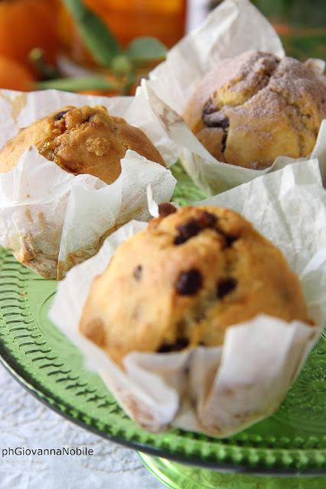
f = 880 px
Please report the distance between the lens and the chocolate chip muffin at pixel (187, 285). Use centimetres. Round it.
approximately 26 cm
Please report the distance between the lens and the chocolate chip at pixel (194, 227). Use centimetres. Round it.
approximately 28 cm
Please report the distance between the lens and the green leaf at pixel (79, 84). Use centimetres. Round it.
approximately 61 cm
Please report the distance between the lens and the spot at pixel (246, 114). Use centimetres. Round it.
approximately 38 cm
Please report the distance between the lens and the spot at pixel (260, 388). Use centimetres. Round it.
approximately 26 cm
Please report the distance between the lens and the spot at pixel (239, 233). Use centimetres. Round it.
approximately 28 cm
